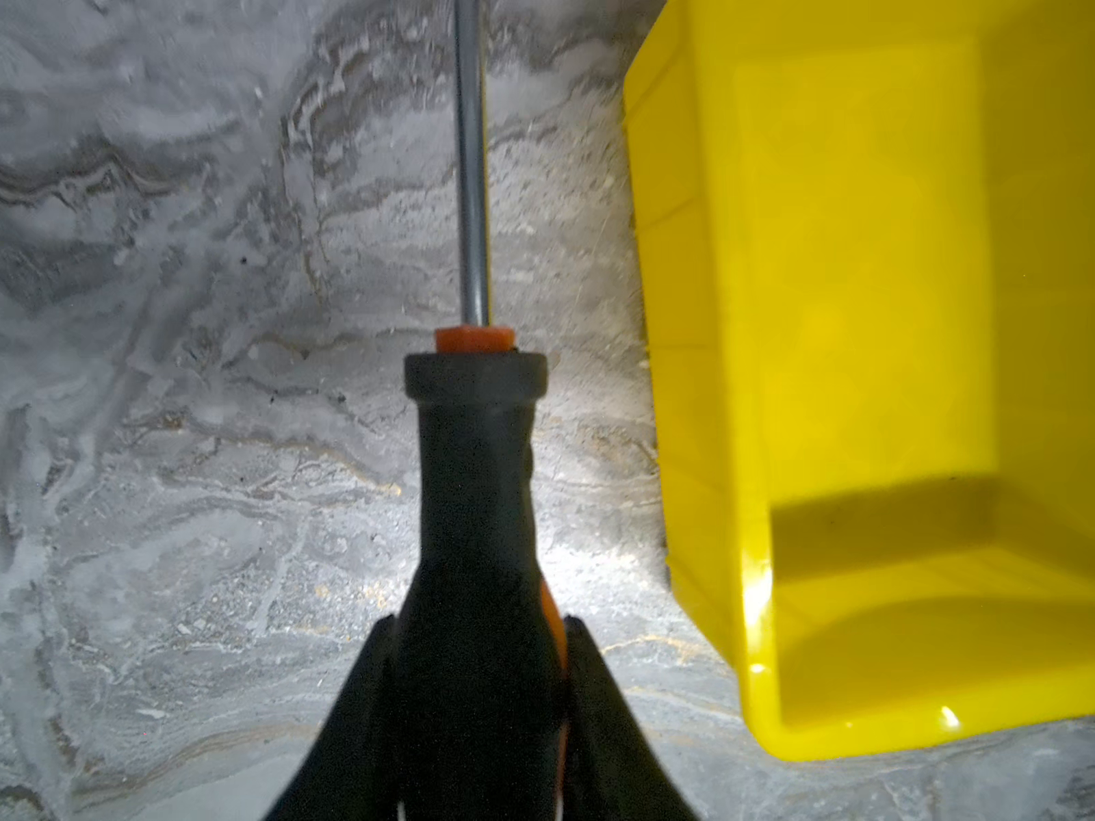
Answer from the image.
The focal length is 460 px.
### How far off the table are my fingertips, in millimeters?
~113 millimetres

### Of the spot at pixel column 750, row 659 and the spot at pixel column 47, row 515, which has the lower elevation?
the spot at pixel column 47, row 515

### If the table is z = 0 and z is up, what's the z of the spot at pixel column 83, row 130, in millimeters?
~0 millimetres

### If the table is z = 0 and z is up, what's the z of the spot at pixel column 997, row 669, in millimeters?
~69 millimetres

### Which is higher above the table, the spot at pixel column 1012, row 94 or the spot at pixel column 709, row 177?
the spot at pixel column 709, row 177

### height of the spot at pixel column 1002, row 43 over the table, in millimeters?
~18 millimetres

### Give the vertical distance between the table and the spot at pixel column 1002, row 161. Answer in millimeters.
~17 millimetres

